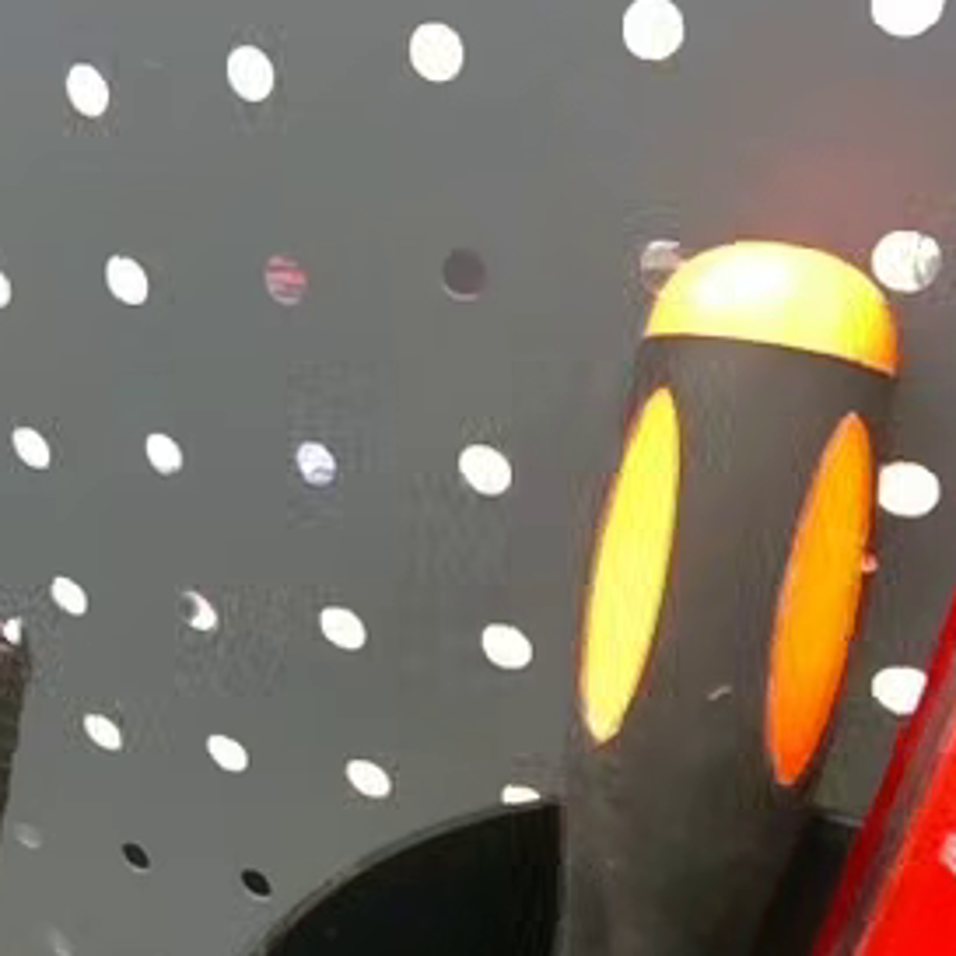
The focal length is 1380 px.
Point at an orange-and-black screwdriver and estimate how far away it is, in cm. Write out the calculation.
Pixel: (737, 513)
Endpoints: (579, 695), (826, 744)
Size in the image = sqrt((826 - 579)^2 + (744 - 695)^2) = 252 px
Actual size: about 2.5 cm
Depth = focal length * actual size / size in the image = 1380 * 2.5 / 252 = 13.7 cm
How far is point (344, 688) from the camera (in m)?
0.192
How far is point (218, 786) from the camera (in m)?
0.211
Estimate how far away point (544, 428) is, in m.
0.162
